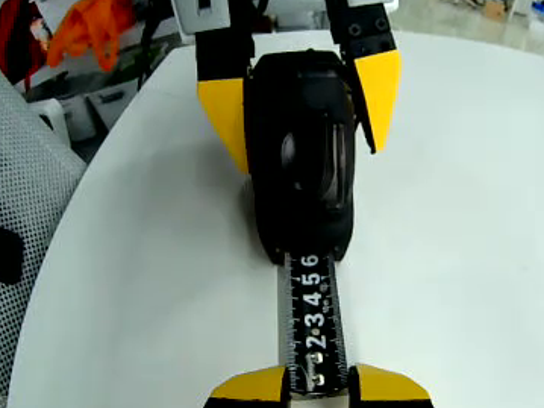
Estimate the distance from the camera to the spot at [352, 91]. (in centimeters) Number only.
13.7
Give me the difference in range between the spot at [93, 278] and the spot at [170, 407], the first being farther. (in centimeters) Number only.
5.4
Which of the spot at [99, 150] or the spot at [265, 351] is the shorter distance from the camera?
spot at [265, 351]
I want to know how far the spot at [209, 270] is from the camera. (in centimeters) Number only.
17.1
depth from camera for the spot at [396, 197]
(in centimeters) Number only.
18.7
In the actual world, the spot at [352, 91] is how far from the spot at [170, 407] (centimeters)? Number only.
16.9
distance the spot at [265, 351] and the spot at [93, 278]
(in centimeters) Number only.
11.9
Distance of the spot at [396, 197] relative to the spot at [99, 150] (centimeters)? Number only.
26.2
